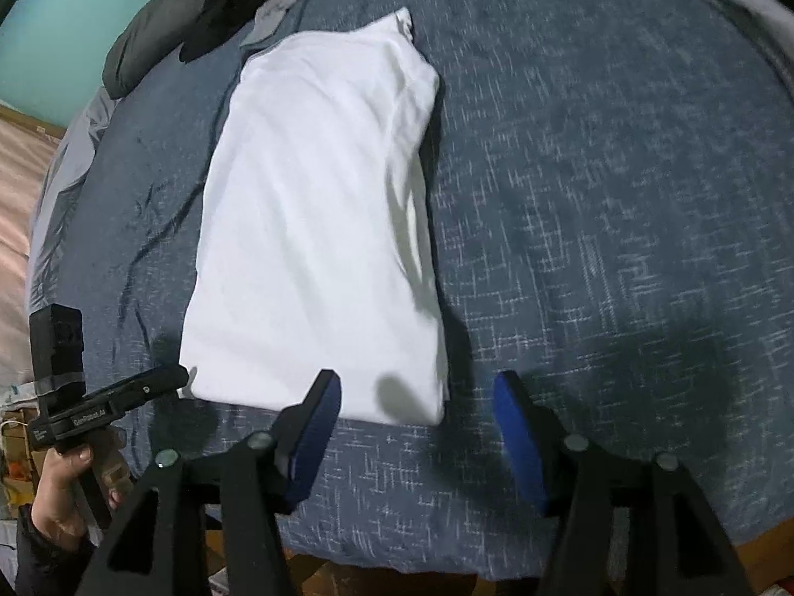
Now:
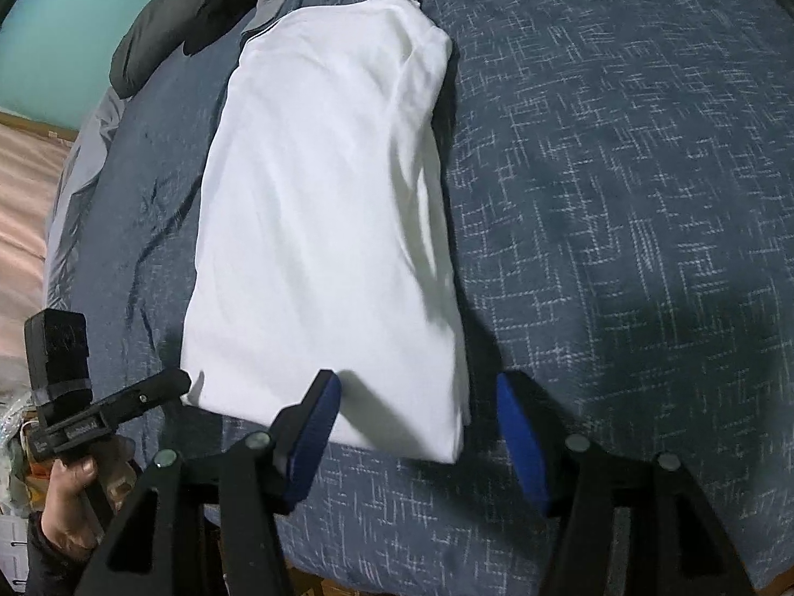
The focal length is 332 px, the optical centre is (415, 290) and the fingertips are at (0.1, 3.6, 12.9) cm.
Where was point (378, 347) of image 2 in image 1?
[377, 340]
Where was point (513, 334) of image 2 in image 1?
[480, 323]
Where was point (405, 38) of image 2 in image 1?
[399, 73]
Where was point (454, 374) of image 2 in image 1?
[437, 358]
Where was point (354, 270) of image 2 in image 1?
[355, 275]
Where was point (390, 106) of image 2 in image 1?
[386, 138]
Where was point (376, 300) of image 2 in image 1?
[373, 299]
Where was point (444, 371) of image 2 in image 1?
[429, 356]
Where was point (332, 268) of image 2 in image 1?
[335, 273]
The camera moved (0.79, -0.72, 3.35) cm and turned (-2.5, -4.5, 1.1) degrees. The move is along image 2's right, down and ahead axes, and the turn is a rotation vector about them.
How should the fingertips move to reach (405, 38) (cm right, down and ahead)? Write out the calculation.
Match in image 1: (399, 73)
Lens distortion: too large to triangulate
Depth by eye ≈ 17.6 cm
Right of the camera ≈ -0.7 cm
Down from the camera ≈ -16.9 cm
From the fingertips = (right, down, depth) - fingertips = (-0.7, -16.9, 17.6) - (0.1, 3.6, 12.9) = (-0.8, -20.5, 4.7) cm
If I closed now, would that point be between the fingertips? no
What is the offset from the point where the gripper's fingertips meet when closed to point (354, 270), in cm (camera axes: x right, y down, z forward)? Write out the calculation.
Match in image 1: (355, 275)
Lens distortion: small
Without the rotation = (355, 275) rotated by (2.5, 4.5, -1.1) degrees = (381, 262)
Parallax in x = 381 - 354 = 27 px
Pixels from centre = 381 - 415 = -34 px
Depth = (focal length * move right - pixels from centre * move ahead) / parallax = (332 * 0.79 - (-34) * 3.35) / 27 = (262.28 - (-113.9)) / 27 = 376.18 / 27 = 13.9 cm
Right of the camera = (x - centre x) * depth / focal length = (354 - 415) * 13.9 / 332 = -2.6 cm
Down from the camera = (y - centre y) * depth / focal length = (270 - 290) * 13.9 / 332 = -0.8 cm
From the fingertips = (right, down, depth) - fingertips = (-2.6, -0.8, 13.9) - (0.1, 3.6, 12.9) = (-2.7, -4.4, 1.0) cm
If I closed now, would that point be between the fingertips? no
